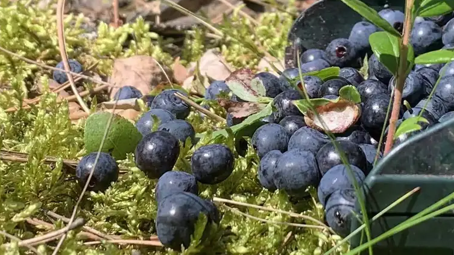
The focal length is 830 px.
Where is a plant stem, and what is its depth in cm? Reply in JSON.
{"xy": [405, 44], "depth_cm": 16.9}
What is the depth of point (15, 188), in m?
0.185
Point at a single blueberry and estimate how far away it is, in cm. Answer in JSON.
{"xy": [341, 211], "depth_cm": 16.8}
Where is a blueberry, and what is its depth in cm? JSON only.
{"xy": [181, 219], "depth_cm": 16.7}
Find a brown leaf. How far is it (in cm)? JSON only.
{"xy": [334, 116], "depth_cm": 19.1}
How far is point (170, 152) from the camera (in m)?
0.186
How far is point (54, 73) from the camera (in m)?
0.252
